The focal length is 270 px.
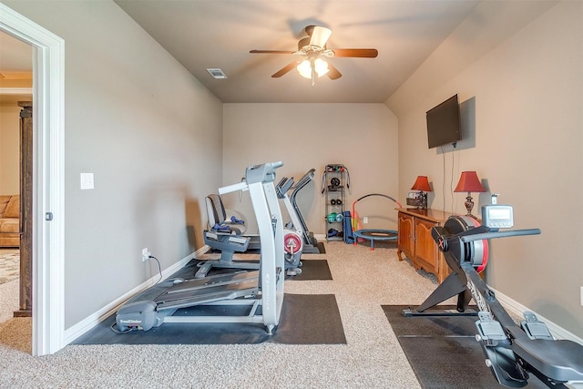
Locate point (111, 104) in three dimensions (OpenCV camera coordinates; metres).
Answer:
(-1.63, -0.81, 2.44)

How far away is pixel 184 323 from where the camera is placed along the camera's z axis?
90.4 inches

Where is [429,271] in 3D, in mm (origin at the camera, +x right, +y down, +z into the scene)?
(1653, 928, 3240)

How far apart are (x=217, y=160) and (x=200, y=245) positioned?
5.74ft

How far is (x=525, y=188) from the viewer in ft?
7.82

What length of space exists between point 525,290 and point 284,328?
2128mm

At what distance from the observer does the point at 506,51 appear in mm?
2590

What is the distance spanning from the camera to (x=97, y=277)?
2.29m

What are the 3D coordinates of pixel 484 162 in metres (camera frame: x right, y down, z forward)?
(2.09, -0.35, 2.94)

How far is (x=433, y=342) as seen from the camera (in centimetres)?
200

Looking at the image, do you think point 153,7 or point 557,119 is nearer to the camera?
point 557,119

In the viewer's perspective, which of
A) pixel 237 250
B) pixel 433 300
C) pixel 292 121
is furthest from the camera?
pixel 292 121

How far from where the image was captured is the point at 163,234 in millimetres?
3340

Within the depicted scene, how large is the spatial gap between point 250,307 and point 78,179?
182 cm

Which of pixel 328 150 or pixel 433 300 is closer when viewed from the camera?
pixel 433 300

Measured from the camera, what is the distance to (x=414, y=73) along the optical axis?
402 centimetres

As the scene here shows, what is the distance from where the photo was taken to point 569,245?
198 cm

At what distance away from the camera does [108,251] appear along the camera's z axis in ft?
7.94

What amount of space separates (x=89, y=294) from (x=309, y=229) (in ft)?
13.4

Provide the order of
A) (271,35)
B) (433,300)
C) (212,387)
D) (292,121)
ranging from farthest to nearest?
(292,121), (271,35), (433,300), (212,387)

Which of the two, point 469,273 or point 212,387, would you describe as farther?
point 469,273

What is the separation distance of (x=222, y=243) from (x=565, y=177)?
3486 millimetres

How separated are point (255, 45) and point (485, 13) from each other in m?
2.32
